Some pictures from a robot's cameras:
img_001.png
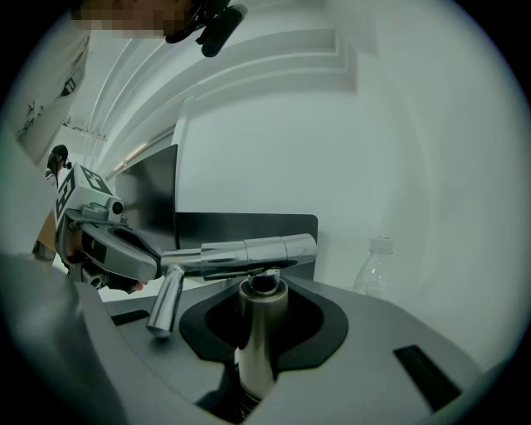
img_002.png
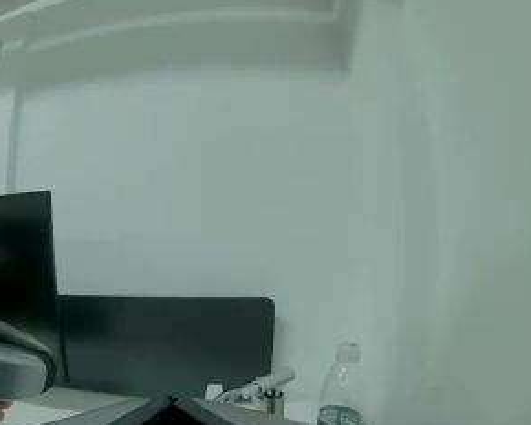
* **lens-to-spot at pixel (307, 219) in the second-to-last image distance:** 353 mm
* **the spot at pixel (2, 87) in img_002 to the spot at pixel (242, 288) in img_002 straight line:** 858 mm
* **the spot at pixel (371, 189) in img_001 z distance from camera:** 348 mm
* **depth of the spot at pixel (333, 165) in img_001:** 384 mm
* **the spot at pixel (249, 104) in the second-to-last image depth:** 467 mm
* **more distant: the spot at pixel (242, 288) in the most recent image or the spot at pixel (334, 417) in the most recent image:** the spot at pixel (242, 288) in the most recent image
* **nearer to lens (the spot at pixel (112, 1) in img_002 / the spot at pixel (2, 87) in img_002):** the spot at pixel (2, 87) in img_002
